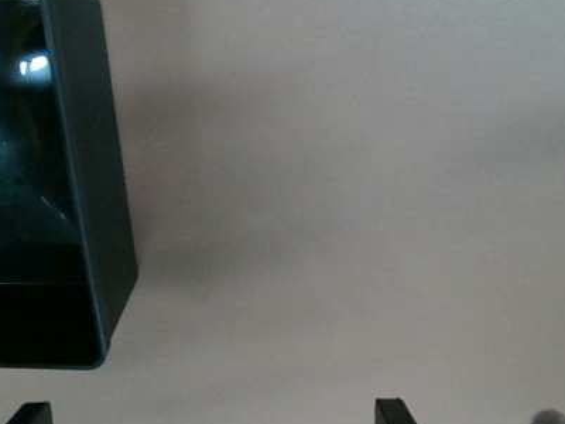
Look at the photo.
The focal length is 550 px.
1. what is distance of the point at (x=55, y=373) to the camera
In inches, please. Tell me briefly.
Close to 18.3 in.
2. Compare the point at (x=543, y=365) with the box located at (x=99, y=208): which one is closer to the camera? Answer in a sentence.
The nearer one is the box located at (x=99, y=208).
3. Which one is closer up, the point at (x=232, y=410) or the point at (x=16, y=211)? Answer in a sentence.
That would be the point at (x=16, y=211).
4. What's the camera's distance to the point at (x=119, y=238)? In inches, please. Tell me briefly.
Maybe 14.6 in.
